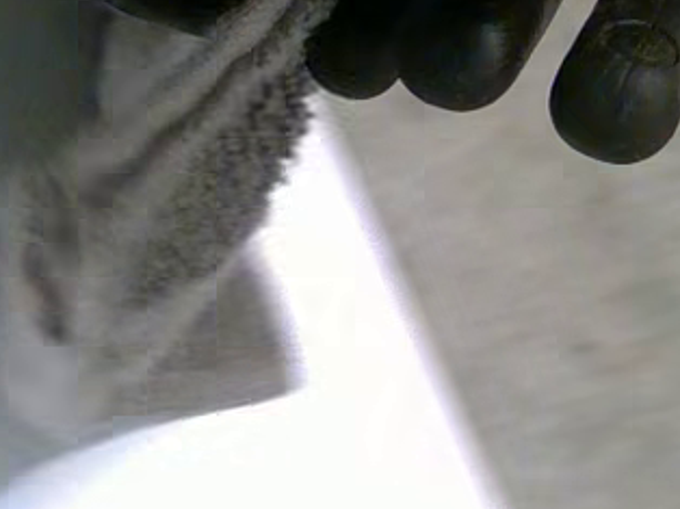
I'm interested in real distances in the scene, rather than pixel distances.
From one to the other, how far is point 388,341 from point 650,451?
18.7 centimetres

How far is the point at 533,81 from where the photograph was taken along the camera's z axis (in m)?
0.564

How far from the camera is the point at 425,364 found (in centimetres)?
61.6

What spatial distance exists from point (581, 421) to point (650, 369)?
61mm

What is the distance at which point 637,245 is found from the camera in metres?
0.554

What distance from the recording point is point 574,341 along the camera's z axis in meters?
0.583

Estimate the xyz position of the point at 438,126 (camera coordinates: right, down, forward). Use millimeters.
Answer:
(70, -91, 598)

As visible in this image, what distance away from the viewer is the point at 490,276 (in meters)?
0.601

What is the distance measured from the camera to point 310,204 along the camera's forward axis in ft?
1.860

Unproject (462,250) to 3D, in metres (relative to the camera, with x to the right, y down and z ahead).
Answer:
(0.086, -0.004, 0.606)

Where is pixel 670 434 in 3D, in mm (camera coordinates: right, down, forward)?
(216, 116, 568)

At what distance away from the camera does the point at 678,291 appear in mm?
549

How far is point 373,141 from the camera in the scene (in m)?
0.620

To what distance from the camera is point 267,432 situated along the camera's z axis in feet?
1.410
